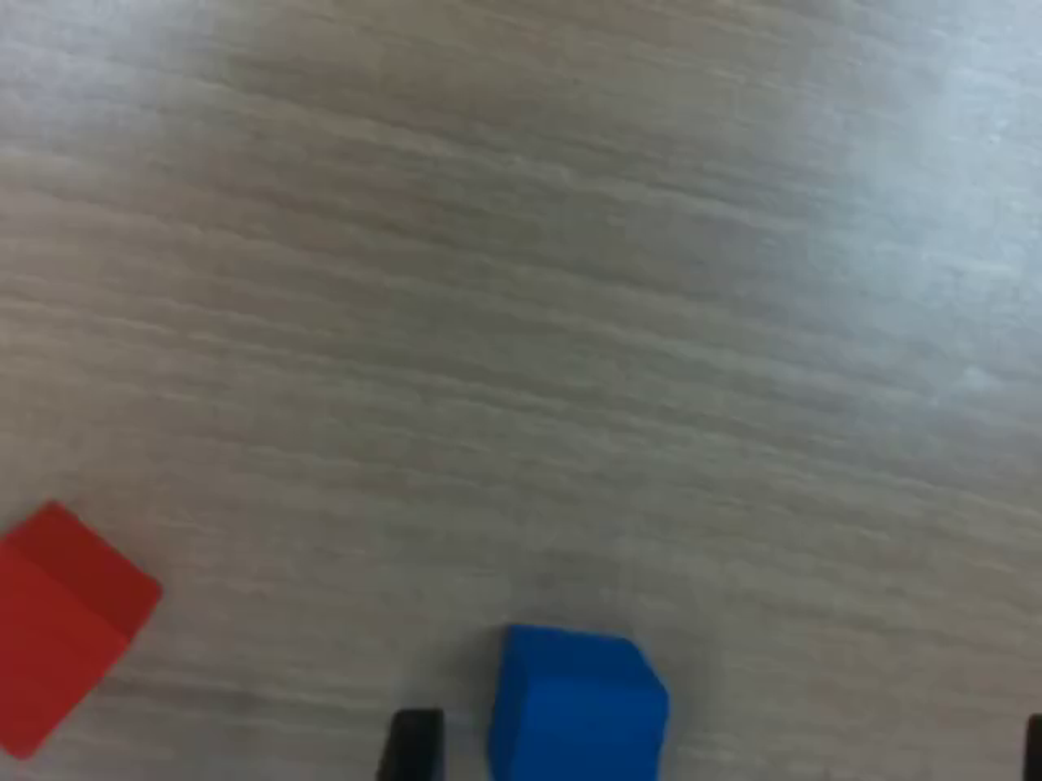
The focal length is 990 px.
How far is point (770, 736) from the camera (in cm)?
19.8
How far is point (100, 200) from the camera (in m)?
0.170
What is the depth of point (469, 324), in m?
0.181
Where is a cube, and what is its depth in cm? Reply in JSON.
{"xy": [580, 711], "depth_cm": 16.6}
